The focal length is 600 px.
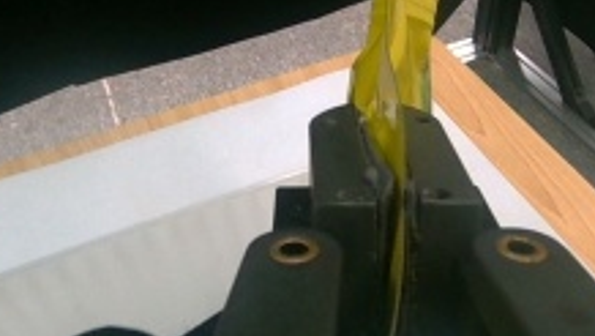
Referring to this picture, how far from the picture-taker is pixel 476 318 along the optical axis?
7.2 cm

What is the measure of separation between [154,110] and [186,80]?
121mm

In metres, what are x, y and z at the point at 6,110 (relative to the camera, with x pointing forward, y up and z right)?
(1.324, 0.129, -0.642)

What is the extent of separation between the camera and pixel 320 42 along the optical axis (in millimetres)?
1545

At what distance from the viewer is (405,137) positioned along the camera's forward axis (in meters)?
0.094

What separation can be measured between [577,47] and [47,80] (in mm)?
1302

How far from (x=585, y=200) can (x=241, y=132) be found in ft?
0.871

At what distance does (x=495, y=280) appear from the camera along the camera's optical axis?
0.211 feet

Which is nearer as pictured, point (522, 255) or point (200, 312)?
point (522, 255)

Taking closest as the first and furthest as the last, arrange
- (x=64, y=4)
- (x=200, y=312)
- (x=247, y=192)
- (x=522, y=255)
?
(x=522, y=255)
(x=247, y=192)
(x=200, y=312)
(x=64, y=4)

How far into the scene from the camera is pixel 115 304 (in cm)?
32.7

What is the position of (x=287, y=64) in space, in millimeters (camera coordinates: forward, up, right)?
(1502, 266, -24)

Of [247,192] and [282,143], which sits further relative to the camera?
[282,143]

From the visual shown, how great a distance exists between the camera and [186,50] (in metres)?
1.418

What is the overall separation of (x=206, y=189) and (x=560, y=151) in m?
1.072

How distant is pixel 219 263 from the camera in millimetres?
337

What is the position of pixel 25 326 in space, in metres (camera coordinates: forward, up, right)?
(0.313, -0.080, -0.138)

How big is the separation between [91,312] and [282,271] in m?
0.285

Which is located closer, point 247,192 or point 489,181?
point 247,192

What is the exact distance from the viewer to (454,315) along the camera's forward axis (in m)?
0.081

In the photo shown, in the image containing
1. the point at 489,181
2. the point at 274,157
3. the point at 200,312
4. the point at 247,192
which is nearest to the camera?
the point at 247,192

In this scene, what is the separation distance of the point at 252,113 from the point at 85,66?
964 mm

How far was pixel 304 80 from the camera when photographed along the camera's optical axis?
53.0 centimetres
